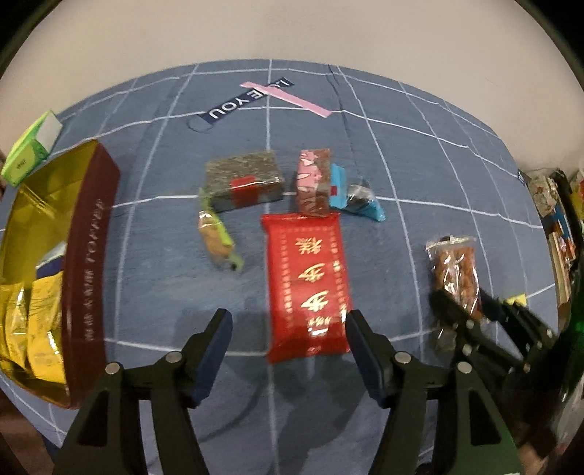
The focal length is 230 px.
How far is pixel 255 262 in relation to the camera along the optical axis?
0.166 metres

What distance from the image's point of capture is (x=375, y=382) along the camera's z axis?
0.220 feet

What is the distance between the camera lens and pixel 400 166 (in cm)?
21.8

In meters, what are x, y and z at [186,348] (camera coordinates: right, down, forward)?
(-0.041, 0.039, 0.078)

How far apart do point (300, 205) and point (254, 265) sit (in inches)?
2.20

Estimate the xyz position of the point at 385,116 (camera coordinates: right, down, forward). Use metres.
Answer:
(0.135, -0.189, 0.251)

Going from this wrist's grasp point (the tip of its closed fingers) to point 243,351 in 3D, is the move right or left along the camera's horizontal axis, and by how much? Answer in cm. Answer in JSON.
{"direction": "left", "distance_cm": 3.1}

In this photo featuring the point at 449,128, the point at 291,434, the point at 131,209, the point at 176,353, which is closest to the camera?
the point at 176,353

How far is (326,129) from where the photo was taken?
0.224 meters

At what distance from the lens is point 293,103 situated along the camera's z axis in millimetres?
236

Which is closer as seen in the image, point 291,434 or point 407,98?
point 291,434

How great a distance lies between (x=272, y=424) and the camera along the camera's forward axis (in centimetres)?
12.5

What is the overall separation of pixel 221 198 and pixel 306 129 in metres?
0.132

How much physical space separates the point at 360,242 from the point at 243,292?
0.101m

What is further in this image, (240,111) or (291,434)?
(240,111)

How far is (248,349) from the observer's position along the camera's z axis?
0.144 metres

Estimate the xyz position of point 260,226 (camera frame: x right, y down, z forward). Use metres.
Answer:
(-0.022, -0.020, 0.176)

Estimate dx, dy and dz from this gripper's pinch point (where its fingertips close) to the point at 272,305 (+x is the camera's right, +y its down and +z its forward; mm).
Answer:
(-10, 1, 17)

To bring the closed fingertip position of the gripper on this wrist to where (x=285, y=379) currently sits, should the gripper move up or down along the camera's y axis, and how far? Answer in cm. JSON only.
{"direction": "down", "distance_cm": 5.4}

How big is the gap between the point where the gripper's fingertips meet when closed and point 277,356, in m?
0.037

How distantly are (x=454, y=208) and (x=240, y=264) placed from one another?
0.798ft

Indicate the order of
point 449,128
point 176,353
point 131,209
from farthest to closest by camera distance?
point 449,128 > point 131,209 > point 176,353

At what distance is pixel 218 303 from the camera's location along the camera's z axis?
152mm

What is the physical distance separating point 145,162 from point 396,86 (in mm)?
429

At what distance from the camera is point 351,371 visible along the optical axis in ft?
0.471

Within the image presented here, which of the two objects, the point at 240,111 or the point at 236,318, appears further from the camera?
the point at 240,111
